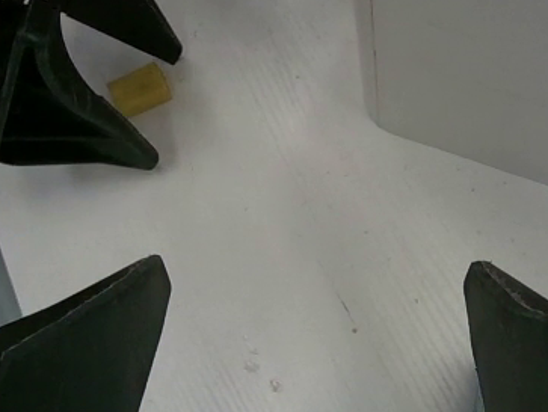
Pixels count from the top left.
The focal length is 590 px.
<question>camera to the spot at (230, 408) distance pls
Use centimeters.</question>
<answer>It's roughly 29.6 centimeters from the lens.</answer>
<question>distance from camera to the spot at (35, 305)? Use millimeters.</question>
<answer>Roughly 335 millimeters from the viewpoint.</answer>
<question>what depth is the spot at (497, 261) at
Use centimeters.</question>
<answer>It's about 29.4 centimeters away.</answer>
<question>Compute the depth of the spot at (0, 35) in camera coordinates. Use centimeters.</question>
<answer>Depth: 26.8 centimeters.</answer>
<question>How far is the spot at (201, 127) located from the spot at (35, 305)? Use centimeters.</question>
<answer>13.4 centimeters or so.</answer>
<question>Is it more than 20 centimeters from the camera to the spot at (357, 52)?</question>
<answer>Yes</answer>
